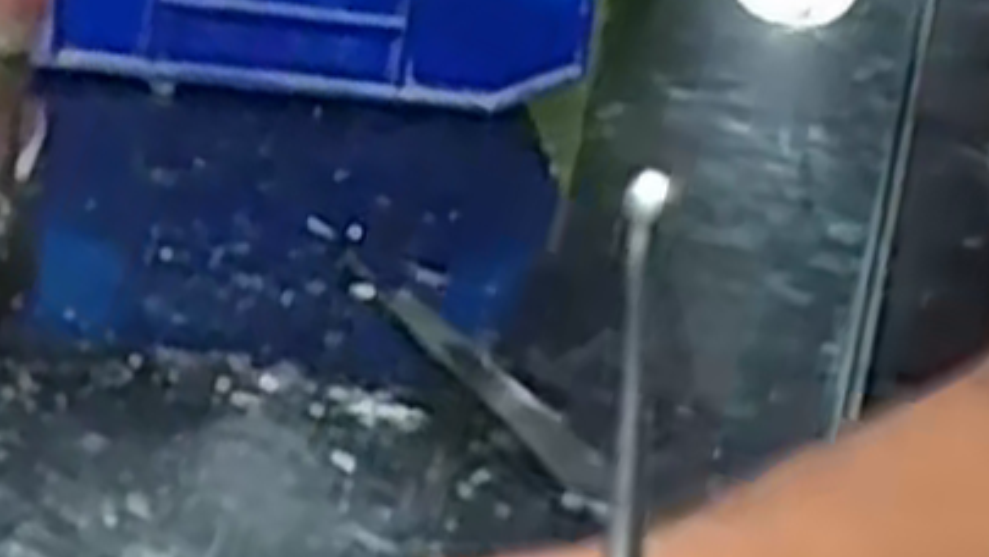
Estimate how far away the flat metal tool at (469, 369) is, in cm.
43.9
